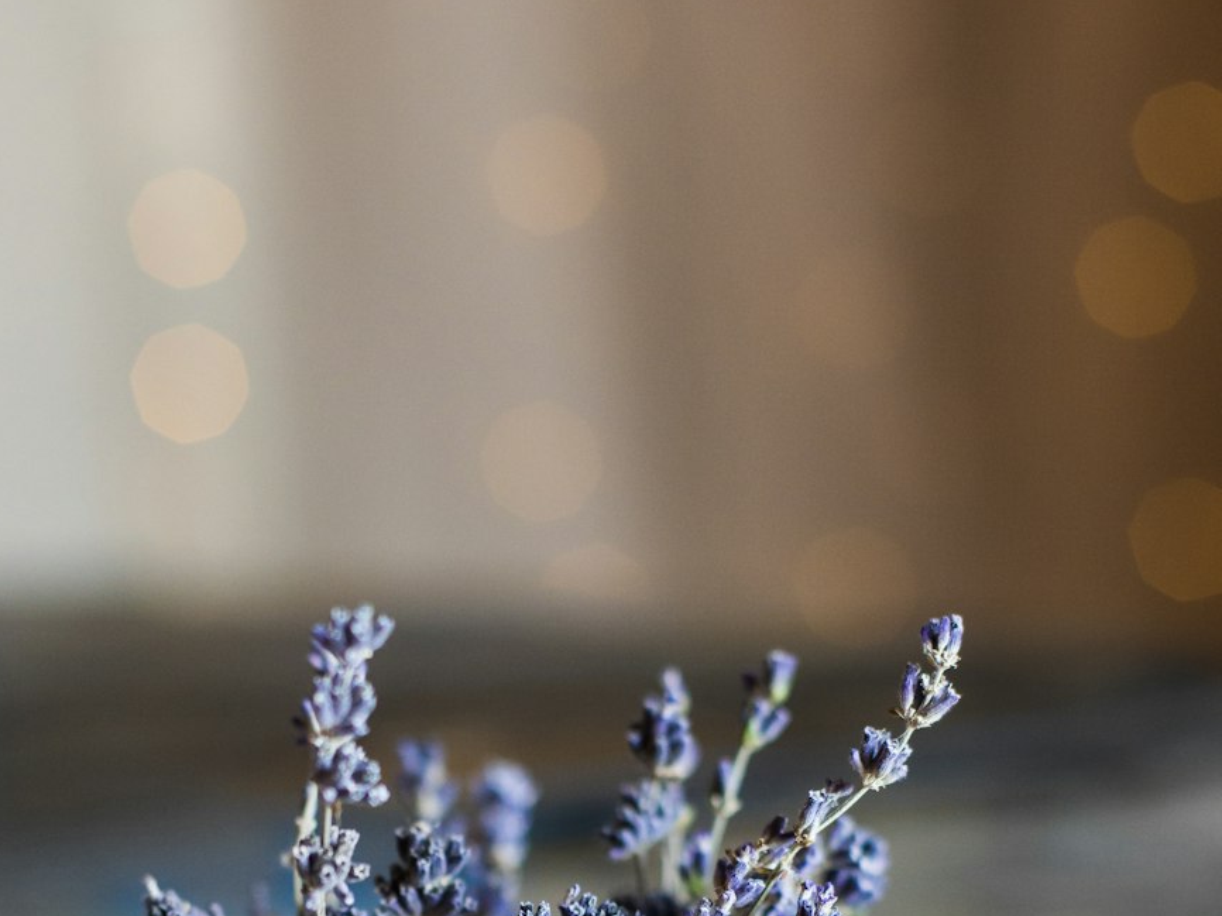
### Estimate the camera's range to the purple flower near 343,704. (in meters) Leave out the unit.
0.377

